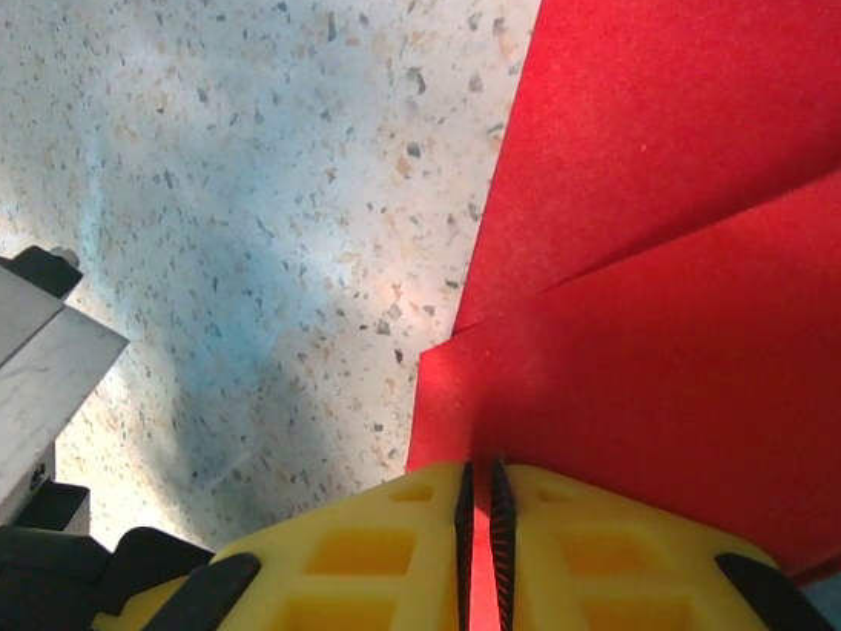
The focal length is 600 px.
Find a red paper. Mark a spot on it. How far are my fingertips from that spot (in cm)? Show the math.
Where the fingertips would meet: at (485, 492), depth ≈ 9.3 cm
Red paper: at (752, 378), depth ≈ 6.3 cm
Ahead = object depth − fingertip depth = 6.3 − 9.3 = -3.0 cm
Right of the fingertips ≈ 2.8 cm
Down from the fingertips ≈ -2.3 cm
Distance = √(ahead² + right² + down²) = √((-3.0)² + 2.8² + (-2.3)²) = 4.7 cm
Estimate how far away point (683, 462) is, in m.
0.070
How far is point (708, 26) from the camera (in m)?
0.062
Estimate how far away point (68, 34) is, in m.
0.167
